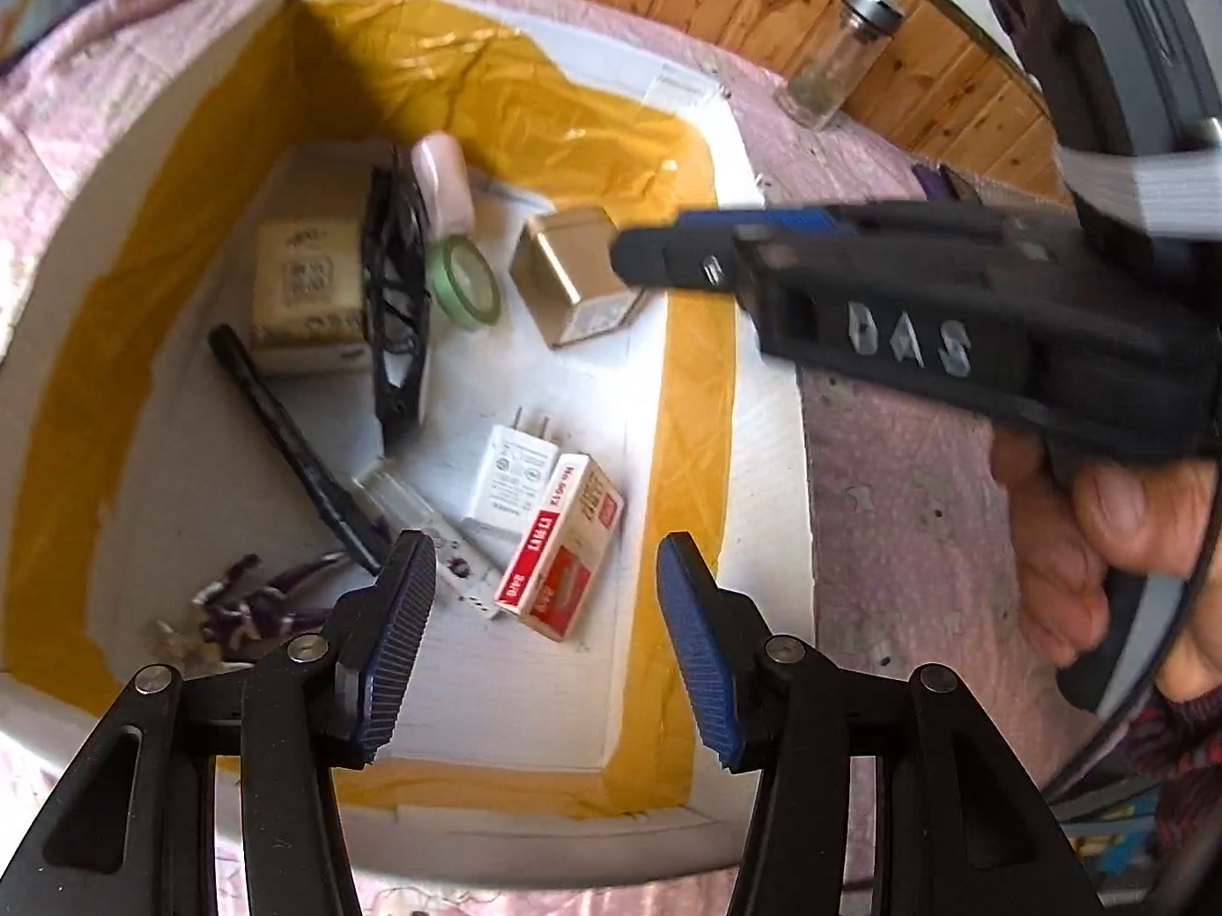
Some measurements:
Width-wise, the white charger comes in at 2.7 cm.
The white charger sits 22.0 cm from the camera.
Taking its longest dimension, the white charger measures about 4.6 cm.
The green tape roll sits 25.0 cm from the camera.
